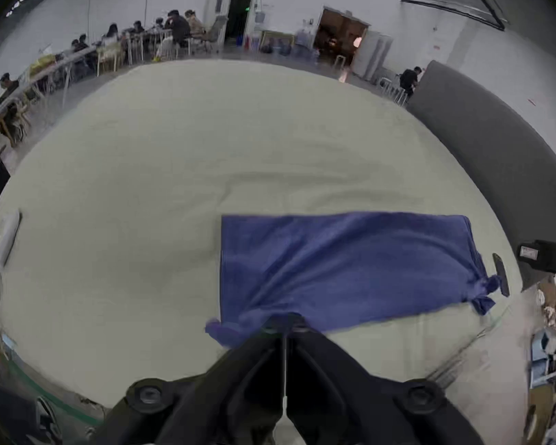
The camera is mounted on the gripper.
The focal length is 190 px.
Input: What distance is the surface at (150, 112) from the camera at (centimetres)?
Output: 39.2 cm
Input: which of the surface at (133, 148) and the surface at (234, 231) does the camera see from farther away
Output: the surface at (133, 148)
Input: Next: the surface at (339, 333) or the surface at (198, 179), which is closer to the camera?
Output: the surface at (339, 333)
